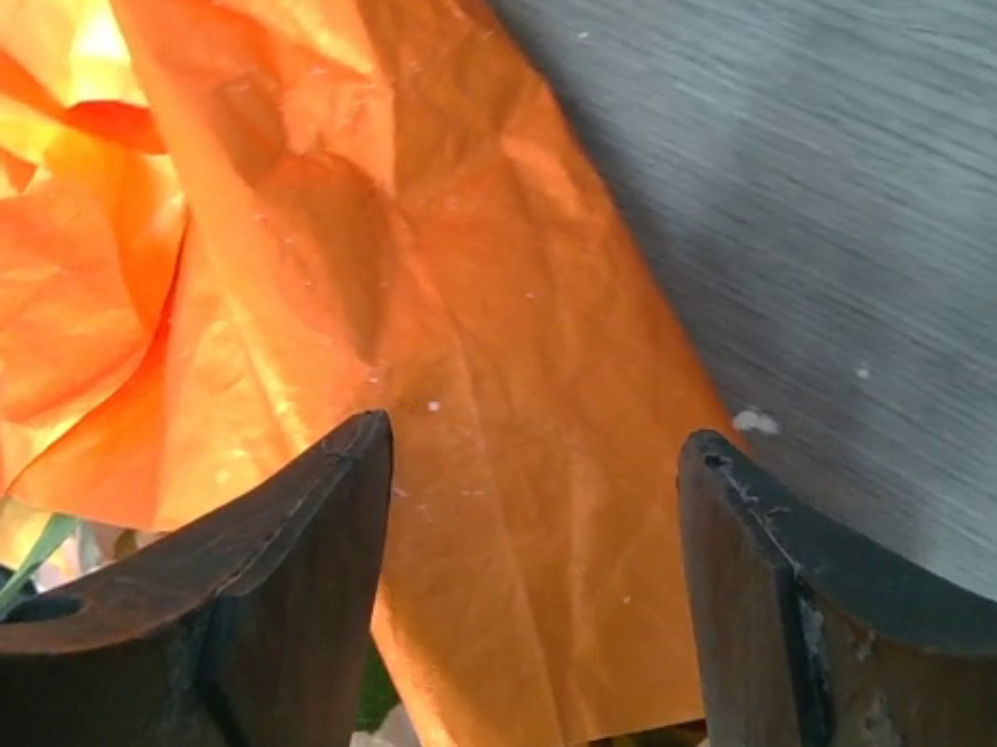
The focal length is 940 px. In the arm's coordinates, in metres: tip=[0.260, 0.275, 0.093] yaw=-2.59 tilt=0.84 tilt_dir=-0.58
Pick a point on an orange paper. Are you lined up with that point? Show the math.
Orange paper: at (292, 234)
Going straight down, the gripper lands at: (596, 408)
Gap right in the picture ≈ -0.047 m
Gap up in the picture ≈ 0.032 m
Picture right, in the arm's axes = (cos(yaw), sin(yaw)) = (cos(-2.59), sin(-2.59)) = (-0.852, -0.524)
Picture up, in the arm's axes = (-sin(yaw), cos(yaw)) = (0.524, -0.852)
Move = gap right · picture right + gap up · picture up = -0.047 · (-0.852, -0.524) + 0.032 · (0.524, -0.852) = (0.057, -0.003) m
New position = tip + move = (0.260, 0.275) + (0.057, -0.003) = (0.317, 0.272) m
Length of the move = √(0.057² + (-0.003)²) = 0.057 m
Lined up (within 0.02 m)? 0.057 ≥ 0.02, so no
